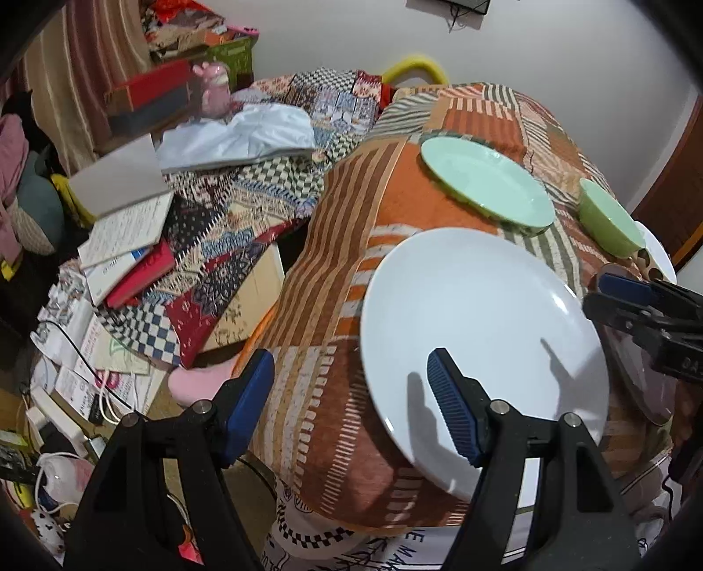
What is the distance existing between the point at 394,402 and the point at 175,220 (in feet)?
1.670

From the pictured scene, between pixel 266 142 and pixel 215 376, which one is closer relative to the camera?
pixel 215 376

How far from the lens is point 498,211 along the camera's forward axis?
0.223 metres

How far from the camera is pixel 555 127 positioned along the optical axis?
519mm

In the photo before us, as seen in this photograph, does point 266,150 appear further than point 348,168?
Yes

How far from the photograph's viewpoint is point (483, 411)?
2.76 inches

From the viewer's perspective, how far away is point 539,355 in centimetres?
15.1

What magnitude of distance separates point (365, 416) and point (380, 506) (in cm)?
4.8

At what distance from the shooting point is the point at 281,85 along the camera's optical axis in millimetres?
776

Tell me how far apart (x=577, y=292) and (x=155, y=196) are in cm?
64.2

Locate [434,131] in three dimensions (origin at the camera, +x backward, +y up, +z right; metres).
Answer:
(-0.380, 0.252, 0.137)

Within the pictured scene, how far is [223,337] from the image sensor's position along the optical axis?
0.979 ft

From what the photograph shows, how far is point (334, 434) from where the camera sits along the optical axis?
11.8cm

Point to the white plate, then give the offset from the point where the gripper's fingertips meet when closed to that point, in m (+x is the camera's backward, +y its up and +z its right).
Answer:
(479,352), offset (-0.018, -0.007, 0.079)

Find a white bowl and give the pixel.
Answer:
(657, 257)

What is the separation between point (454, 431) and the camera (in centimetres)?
7.8

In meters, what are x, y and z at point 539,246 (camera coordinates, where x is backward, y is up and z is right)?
(-0.224, 0.038, 0.190)

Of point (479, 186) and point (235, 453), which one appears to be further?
point (479, 186)

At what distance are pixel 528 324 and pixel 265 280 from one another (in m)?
0.273
